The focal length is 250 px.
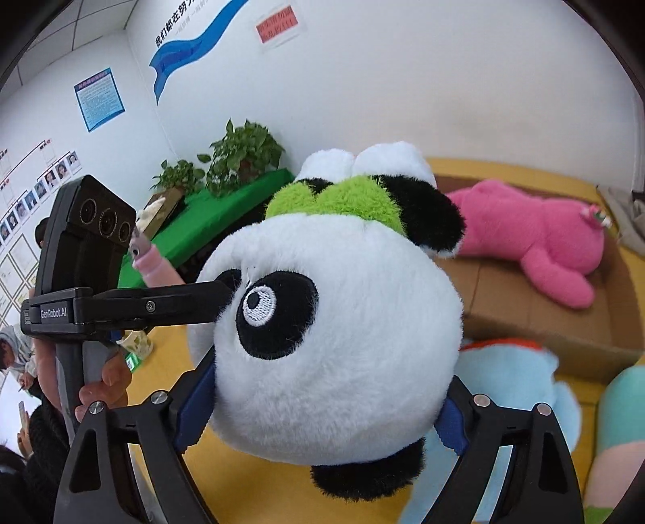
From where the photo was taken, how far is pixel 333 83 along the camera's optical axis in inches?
30.09

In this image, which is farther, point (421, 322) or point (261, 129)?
point (261, 129)

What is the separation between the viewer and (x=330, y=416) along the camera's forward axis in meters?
0.076

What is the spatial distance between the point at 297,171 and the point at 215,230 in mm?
531

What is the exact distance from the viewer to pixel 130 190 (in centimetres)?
154.8

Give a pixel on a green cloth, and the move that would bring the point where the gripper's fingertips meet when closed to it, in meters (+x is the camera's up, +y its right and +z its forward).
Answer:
(225, 209), offset (0.341, -0.434, 0.917)

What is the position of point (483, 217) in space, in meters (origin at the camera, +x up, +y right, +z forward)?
(0.089, 0.247, 0.311)

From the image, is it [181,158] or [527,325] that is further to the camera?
[181,158]

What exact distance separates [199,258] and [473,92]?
1281 mm

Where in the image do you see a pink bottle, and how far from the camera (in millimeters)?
(153, 262), 410 millimeters

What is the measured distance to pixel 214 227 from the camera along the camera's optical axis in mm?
1020

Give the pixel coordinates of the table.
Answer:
(258, 491)

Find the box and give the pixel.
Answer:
(520,306)

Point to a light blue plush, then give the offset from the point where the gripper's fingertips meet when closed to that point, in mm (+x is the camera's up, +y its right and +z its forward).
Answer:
(516, 403), offset (-56, 141, -9)

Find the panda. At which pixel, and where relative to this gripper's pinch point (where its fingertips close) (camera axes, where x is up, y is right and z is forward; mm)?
[338, 342], offset (15, 5, -51)

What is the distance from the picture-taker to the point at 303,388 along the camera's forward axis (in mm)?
78

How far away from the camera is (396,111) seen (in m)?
0.733

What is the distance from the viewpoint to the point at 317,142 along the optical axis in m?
1.033

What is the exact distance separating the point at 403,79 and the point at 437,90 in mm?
127

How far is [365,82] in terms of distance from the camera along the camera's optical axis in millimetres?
702

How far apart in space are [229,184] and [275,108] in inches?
18.28

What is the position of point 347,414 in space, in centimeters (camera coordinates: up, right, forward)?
(-4.7, 0.9, 7.5)

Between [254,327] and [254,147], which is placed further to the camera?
[254,147]
